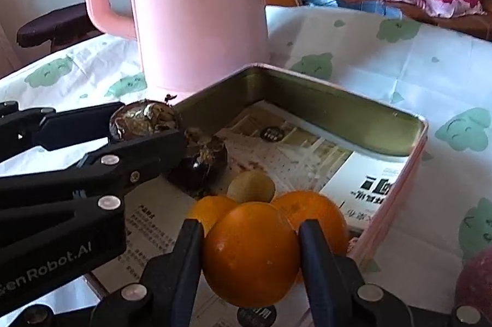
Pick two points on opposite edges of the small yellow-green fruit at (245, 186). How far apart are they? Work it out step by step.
Physical span: about 2.7 cm
Edge pixels: (228, 187), (275, 185)
Apparent span = sqrt((275 - 228)^2 + (187 - 185)^2) = 47 px
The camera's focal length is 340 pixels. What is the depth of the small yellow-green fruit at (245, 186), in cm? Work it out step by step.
Depth = focal length * physical span / apparent span = 340 * 2.7 / 47 = 19.5 cm
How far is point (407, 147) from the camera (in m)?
0.21
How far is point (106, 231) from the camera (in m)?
0.09
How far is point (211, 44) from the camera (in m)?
0.30
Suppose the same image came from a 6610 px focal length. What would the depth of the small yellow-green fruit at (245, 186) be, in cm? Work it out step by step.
Depth = focal length * physical span / apparent span = 6610 * 2.7 / 47 = 379.7 cm
